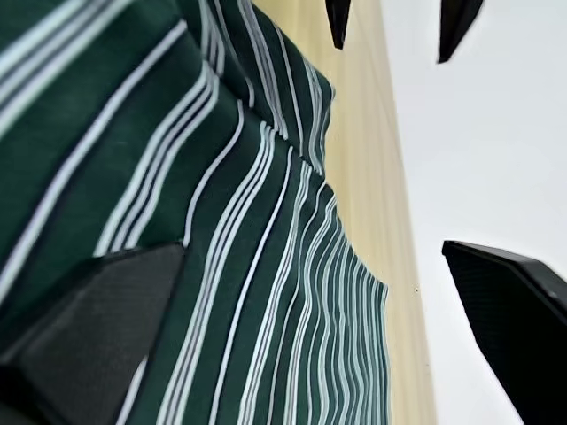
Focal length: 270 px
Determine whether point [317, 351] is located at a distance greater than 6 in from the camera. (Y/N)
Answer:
Y
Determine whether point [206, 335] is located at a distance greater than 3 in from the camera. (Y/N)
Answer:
Y
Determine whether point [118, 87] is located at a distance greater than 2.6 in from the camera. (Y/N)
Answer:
Y
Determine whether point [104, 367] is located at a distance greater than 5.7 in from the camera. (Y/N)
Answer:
N
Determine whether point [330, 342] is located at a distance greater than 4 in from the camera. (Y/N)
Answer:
Y
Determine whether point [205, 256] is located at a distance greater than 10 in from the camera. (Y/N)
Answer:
N
